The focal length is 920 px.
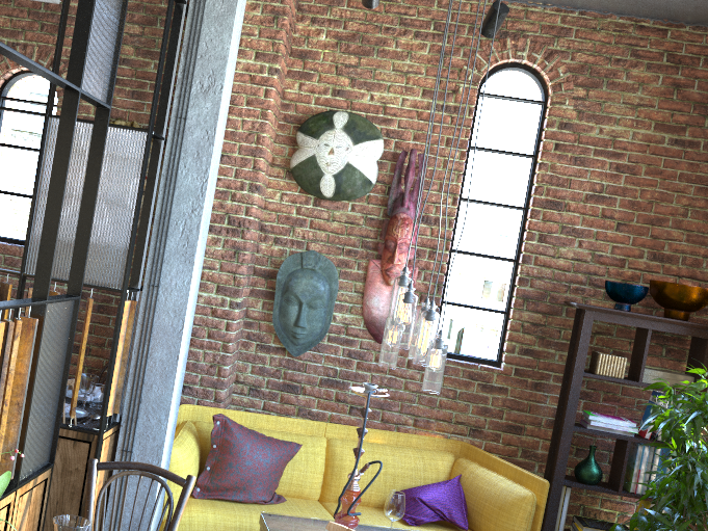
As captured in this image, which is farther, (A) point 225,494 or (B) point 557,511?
(B) point 557,511

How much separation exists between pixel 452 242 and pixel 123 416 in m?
2.37

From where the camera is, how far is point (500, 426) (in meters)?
5.41

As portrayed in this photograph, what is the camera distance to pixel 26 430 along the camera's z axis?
2775 millimetres

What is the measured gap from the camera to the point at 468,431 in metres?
5.42

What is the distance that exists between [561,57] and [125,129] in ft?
9.15

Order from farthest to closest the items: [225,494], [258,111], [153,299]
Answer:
1. [258,111]
2. [225,494]
3. [153,299]

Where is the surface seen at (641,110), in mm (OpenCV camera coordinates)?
(1616, -876, 5386)

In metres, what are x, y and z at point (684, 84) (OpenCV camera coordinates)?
(1.84, -1.02, 5.38)

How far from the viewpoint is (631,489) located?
16.8ft

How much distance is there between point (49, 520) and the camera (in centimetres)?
368

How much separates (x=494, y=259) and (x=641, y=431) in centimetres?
126

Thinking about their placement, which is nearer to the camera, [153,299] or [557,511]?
[153,299]

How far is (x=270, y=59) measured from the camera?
506 cm

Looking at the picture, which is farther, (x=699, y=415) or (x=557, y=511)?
(x=557, y=511)

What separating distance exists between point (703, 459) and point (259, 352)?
2.47 meters

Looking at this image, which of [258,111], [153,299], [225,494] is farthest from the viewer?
[258,111]

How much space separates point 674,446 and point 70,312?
2.85m

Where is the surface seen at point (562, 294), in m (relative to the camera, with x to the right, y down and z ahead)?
(1.19, 0.17, 5.41)

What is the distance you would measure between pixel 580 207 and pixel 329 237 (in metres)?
1.45

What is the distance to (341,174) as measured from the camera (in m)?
5.29

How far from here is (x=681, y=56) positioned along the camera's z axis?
17.6 feet

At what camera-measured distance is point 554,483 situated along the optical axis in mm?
5065
